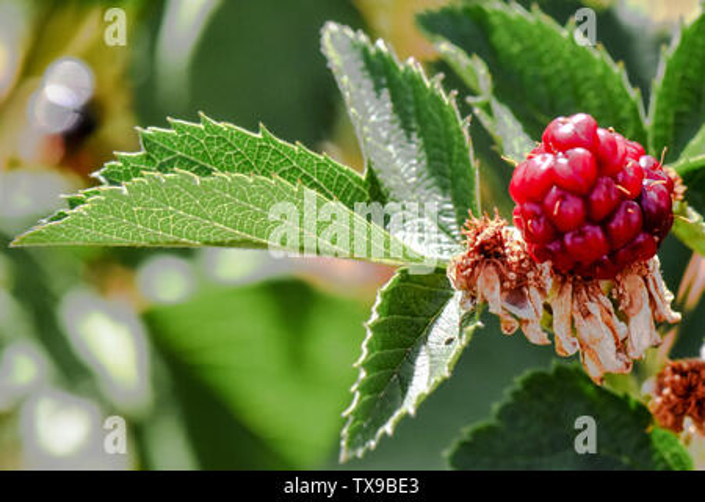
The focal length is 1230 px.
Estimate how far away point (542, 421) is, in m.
0.159
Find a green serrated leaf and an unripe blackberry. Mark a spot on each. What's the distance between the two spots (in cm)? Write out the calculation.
Green serrated leaf: pixel (221, 218), depth ≈ 12.9 cm
Unripe blackberry: pixel (591, 200), depth ≈ 12.4 cm
Gap in the image plane ≈ 3.8 cm
Depth gap = 12.9 - 12.4 = 0.5 cm
Straight-line distance = √(gap in the image plane² + depth gap²) = √(3.8² + 0.5²) = 3.8 cm
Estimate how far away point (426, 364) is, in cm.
12.5
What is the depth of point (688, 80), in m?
0.152
